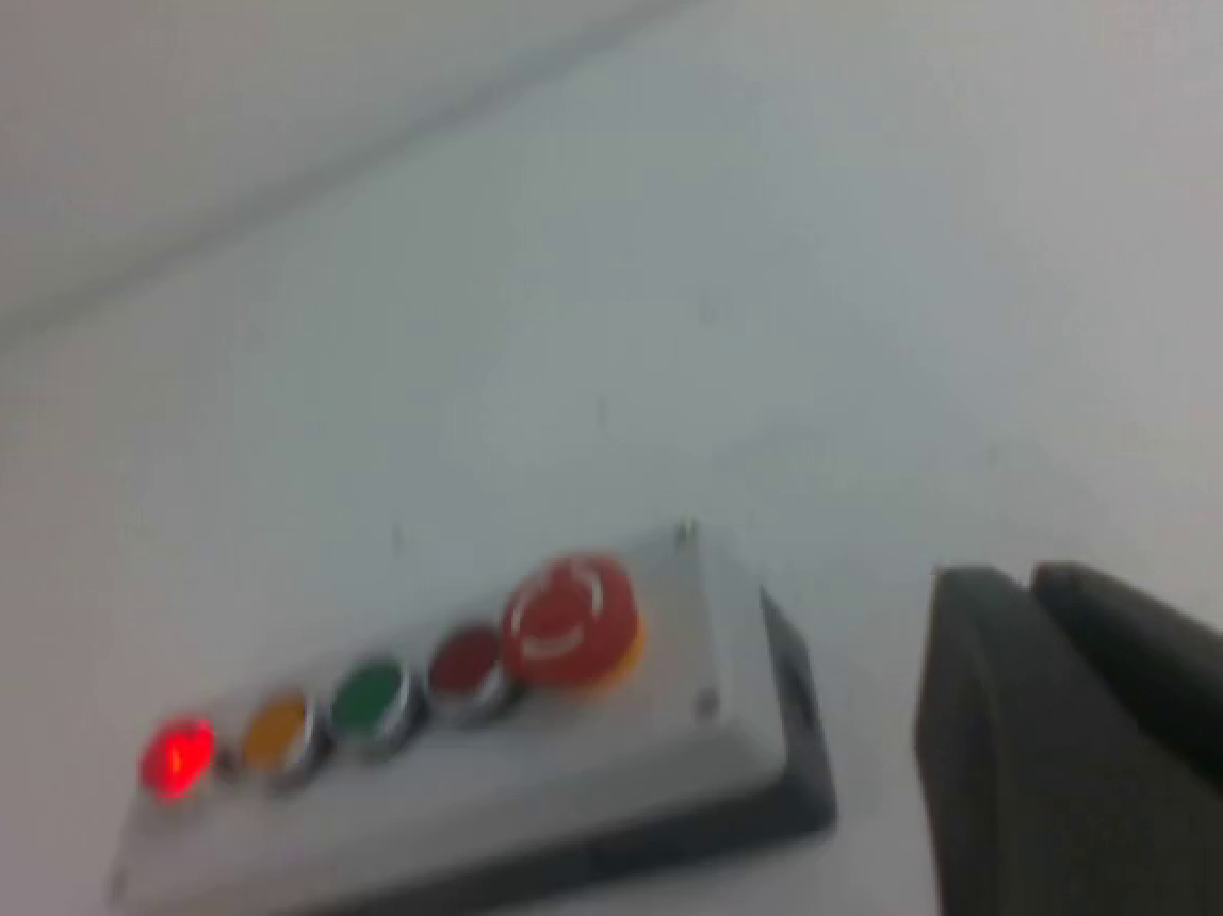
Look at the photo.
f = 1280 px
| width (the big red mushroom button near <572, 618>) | 3.6 cm. |
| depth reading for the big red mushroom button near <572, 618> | 32.4 cm. |
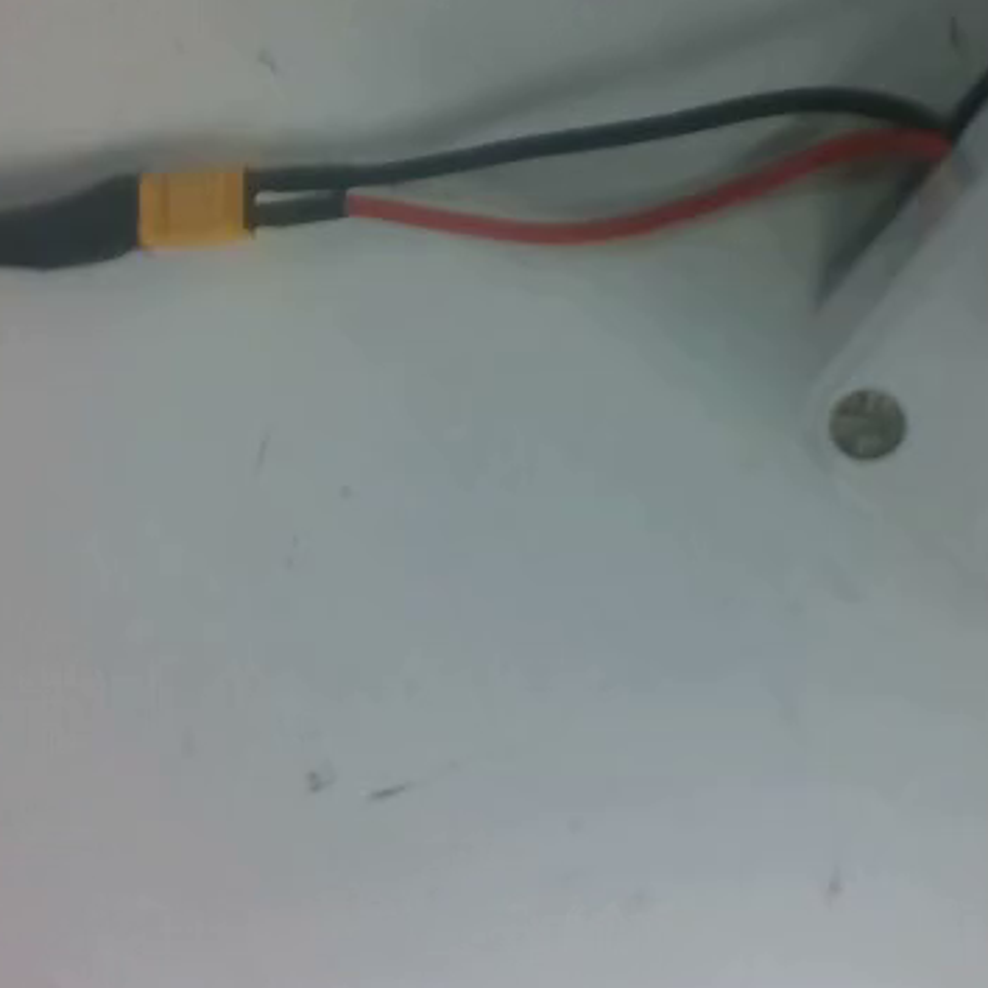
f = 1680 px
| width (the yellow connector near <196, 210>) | 1.1 cm. |
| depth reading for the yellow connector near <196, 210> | 23.5 cm. |
